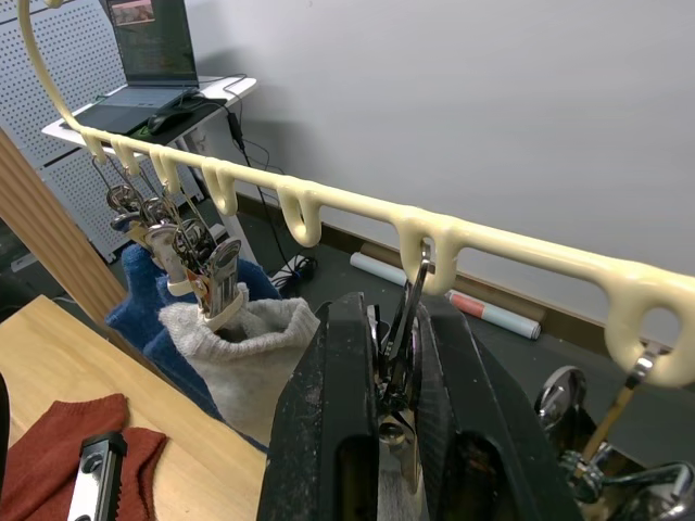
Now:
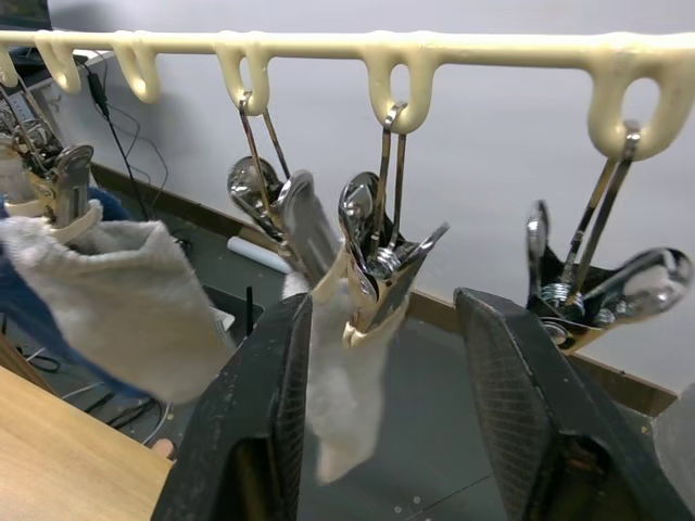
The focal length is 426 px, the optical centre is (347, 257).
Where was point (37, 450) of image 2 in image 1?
[221, 481]
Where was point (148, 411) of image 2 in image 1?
hidden
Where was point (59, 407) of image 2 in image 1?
[236, 441]
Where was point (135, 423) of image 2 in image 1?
hidden
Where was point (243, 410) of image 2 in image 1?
on the gripper
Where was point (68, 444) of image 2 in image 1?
[246, 477]
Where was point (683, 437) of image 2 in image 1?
out of view
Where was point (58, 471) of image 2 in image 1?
[240, 503]
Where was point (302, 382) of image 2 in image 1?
on the gripper
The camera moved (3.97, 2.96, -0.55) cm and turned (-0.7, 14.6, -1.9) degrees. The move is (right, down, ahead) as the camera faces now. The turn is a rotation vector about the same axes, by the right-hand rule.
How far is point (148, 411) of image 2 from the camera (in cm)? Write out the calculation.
In image 1: hidden, so can't triangulate
Depth by eye ≈ 98.9 cm
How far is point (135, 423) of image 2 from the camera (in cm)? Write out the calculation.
In image 1: hidden, so can't triangulate
Depth by eye ≈ 97.0 cm
